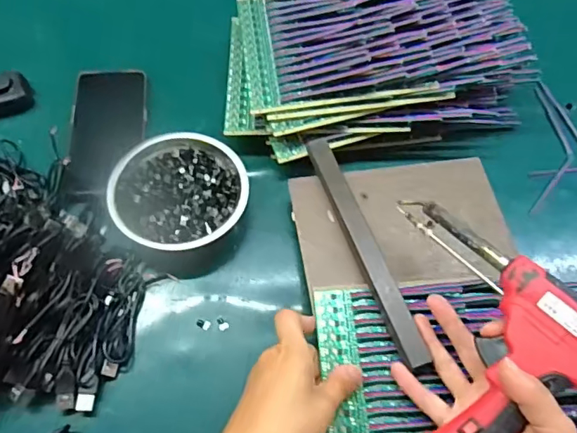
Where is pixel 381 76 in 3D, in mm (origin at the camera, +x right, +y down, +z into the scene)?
(94, -142, 508)

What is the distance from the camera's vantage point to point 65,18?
2.015ft

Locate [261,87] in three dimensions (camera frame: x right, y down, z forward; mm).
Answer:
(-27, -133, 520)

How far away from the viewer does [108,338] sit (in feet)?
1.429

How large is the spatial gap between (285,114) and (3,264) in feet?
0.941

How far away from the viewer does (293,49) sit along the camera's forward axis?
0.540m

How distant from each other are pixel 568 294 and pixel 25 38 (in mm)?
625

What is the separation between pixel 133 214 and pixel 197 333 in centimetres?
12.8

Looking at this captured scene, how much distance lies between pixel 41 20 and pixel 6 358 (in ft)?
1.338

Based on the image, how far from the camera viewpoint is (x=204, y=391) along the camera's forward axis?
16.91 inches

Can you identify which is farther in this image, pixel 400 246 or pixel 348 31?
pixel 348 31

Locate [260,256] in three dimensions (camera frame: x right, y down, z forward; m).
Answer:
(-0.027, 0.039, 0.499)

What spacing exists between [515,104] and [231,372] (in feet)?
1.454

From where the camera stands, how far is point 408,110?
52.2 centimetres

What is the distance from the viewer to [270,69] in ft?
1.736

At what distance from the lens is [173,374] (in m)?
0.425

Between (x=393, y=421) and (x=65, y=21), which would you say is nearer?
(x=393, y=421)

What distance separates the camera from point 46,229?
1.460ft

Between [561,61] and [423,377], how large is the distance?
465 mm

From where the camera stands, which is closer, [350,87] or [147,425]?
[147,425]

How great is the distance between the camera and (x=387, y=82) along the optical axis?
50.6cm

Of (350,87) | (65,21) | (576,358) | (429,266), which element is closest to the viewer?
(576,358)

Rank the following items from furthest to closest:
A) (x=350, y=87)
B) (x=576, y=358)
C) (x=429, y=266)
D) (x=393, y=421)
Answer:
(x=350, y=87) > (x=429, y=266) > (x=393, y=421) > (x=576, y=358)
